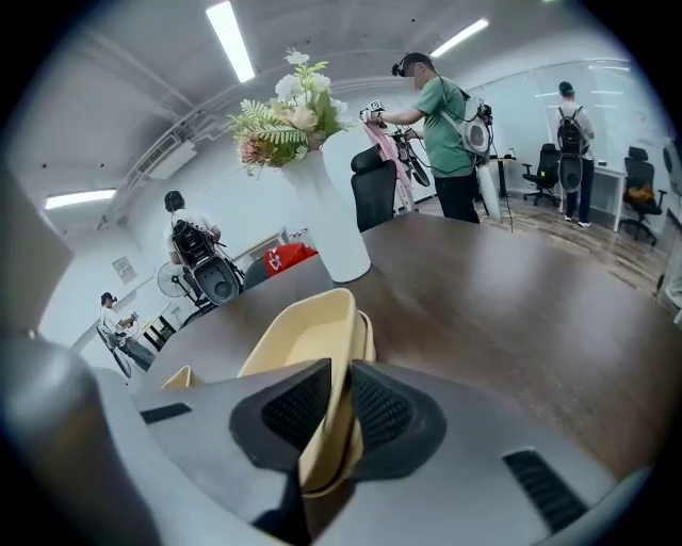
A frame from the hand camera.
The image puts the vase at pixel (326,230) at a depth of 27 cm.
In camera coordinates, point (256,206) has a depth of 259 cm.
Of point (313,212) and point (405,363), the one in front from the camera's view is point (405,363).
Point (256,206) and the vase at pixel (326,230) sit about 305 cm from each other.
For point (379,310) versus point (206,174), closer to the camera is point (379,310).
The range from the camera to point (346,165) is 261 cm.
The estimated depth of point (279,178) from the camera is 249 cm.
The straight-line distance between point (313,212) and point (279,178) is 300 cm.
